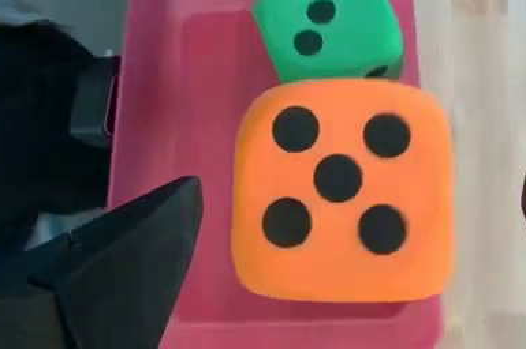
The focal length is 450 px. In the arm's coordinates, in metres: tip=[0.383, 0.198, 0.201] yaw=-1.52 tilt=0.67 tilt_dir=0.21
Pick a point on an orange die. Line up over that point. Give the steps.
Orange die: pixel (340, 190)
Going straight down, the gripper lands at: (379, 216)
Error right in the picture: about -0.013 m
Error up in the picture: about 0.010 m
Picture right, in the arm's axes = (cos(yaw), sin(yaw)) = (cos(-1.52), sin(-1.52)) = (0.051, -0.999)
Picture up, in the arm's axes = (-sin(yaw), cos(yaw)) = (0.999, 0.051)
Move = error right * picture right + error up * picture up = -0.013 * (0.051, -0.999) + 0.010 * (0.999, 0.051) = (0.009, 0.013) m
Goal = tip + move = (0.383, 0.198) + (0.009, 0.013) = (0.392, 0.211) m
Distance to move = sqrt(0.009^2 + 0.013^2) = 0.016 m
Lined up before moving (within 0.02 m)? 0.016 < 0.02, so yes
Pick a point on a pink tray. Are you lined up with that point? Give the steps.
Pink tray: pixel (189, 42)
Going straight down, the gripper lands at: (379, 216)
Error right in the picture: about -0.148 m
Error up in the picture: about 0.151 m
Picture right, in the arm's axes = (cos(yaw), sin(yaw)) = (cos(-1.52), sin(-1.52)) = (0.051, -0.999)
Picture up, in the arm's axes = (-sin(yaw), cos(yaw)) = (0.999, 0.051)
Move = error right * picture right + error up * picture up = -0.148 * (0.051, -0.999) + 0.151 * (0.999, 0.051) = (0.143, 0.156) m
Goal = tip + move = (0.383, 0.198) + (0.143, 0.156) = (0.526, 0.354) m
Distance to move = sqrt(0.143^2 + 0.156^2) = 0.212 m
Lined up (within 0.02 m)? 0.212 >= 0.02, so no
